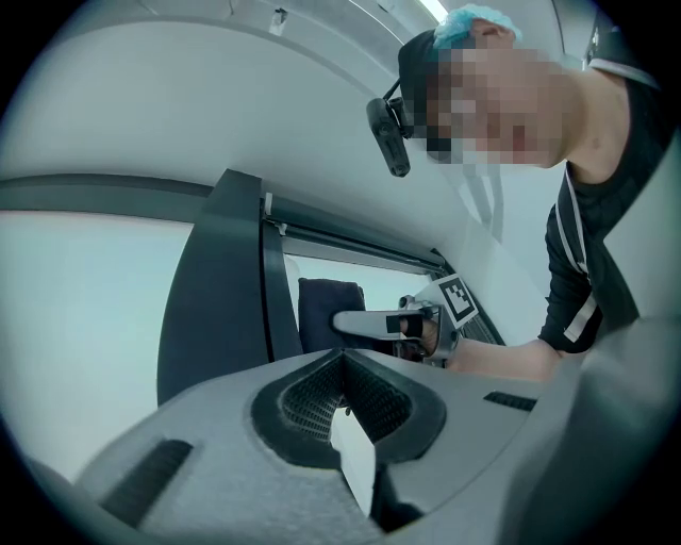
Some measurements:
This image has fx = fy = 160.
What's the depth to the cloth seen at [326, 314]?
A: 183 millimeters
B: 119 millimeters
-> A
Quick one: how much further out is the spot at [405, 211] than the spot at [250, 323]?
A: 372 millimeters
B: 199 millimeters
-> A
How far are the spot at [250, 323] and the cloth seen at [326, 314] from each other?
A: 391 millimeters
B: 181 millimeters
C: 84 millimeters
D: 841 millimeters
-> C
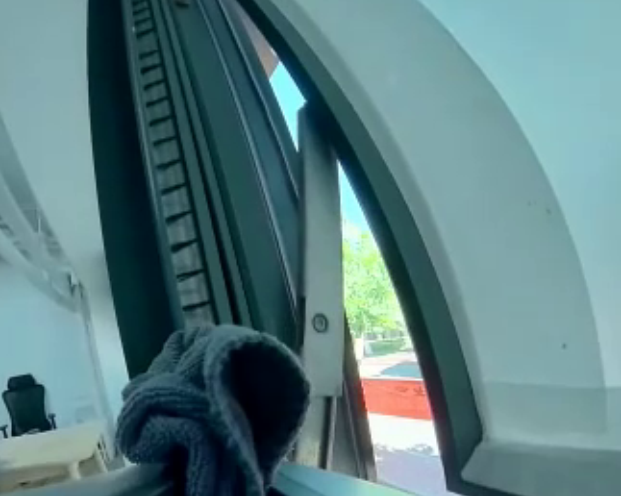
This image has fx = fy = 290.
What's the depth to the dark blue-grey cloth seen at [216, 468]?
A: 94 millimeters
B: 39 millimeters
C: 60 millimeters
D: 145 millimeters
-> C
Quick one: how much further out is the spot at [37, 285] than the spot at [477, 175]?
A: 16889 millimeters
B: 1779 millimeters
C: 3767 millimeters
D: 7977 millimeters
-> B
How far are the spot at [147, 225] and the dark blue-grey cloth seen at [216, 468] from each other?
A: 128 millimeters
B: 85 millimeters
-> A
